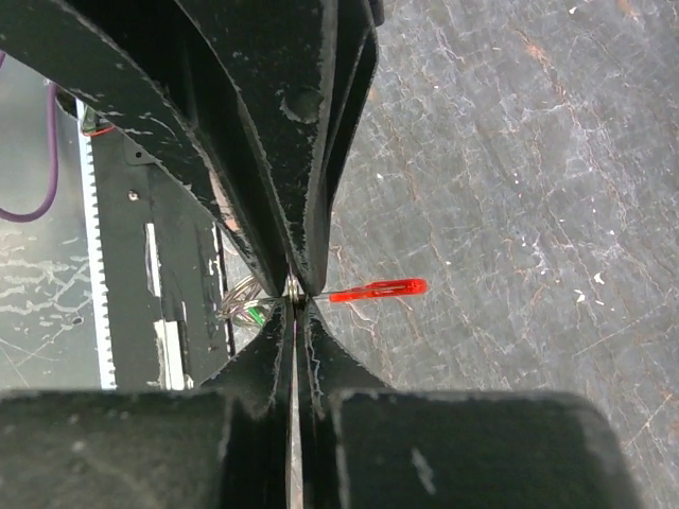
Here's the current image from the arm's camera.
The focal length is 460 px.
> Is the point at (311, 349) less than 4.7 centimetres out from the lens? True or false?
False.
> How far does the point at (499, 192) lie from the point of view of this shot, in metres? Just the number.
0.454
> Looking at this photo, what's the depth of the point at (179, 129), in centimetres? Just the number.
9.0
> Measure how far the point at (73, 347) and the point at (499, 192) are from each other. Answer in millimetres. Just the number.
436
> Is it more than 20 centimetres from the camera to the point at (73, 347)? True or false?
True.
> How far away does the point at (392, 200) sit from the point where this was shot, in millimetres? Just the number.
449
